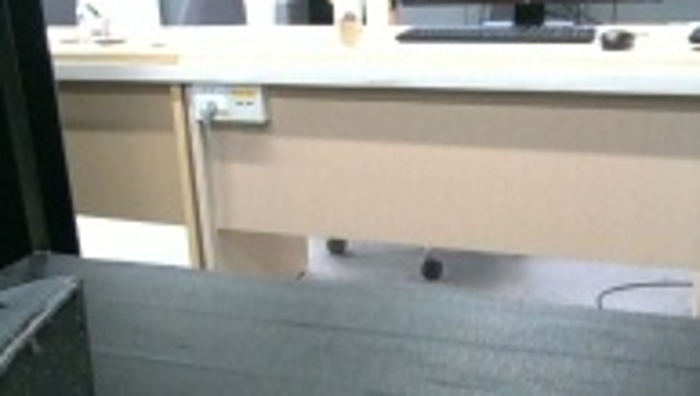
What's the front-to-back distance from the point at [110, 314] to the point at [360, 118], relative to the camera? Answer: Around 3.9 ft
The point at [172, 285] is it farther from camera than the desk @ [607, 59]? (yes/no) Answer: No
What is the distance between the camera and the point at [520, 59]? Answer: Around 4.7 ft
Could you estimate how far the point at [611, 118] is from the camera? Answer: Around 4.5 ft
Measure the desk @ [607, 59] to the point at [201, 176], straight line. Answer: Around 2.7 ft
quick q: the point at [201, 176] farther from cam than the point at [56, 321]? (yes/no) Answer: Yes
